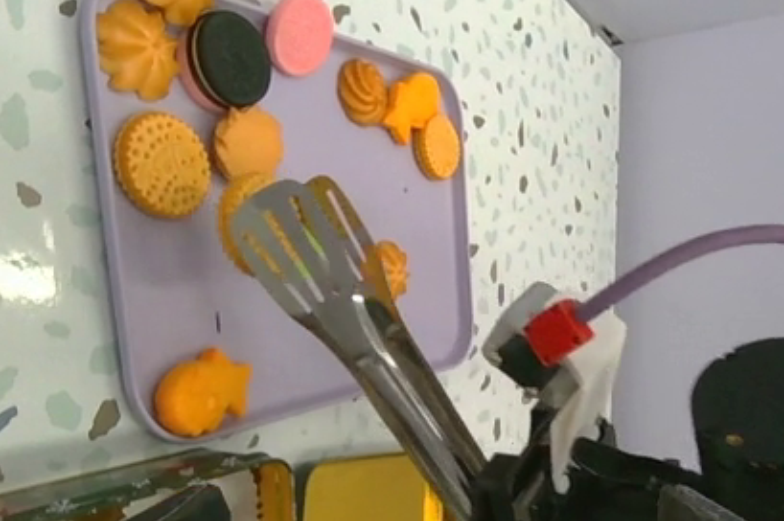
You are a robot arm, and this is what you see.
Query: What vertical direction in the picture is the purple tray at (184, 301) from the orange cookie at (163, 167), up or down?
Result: Down
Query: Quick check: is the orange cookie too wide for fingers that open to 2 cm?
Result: Yep
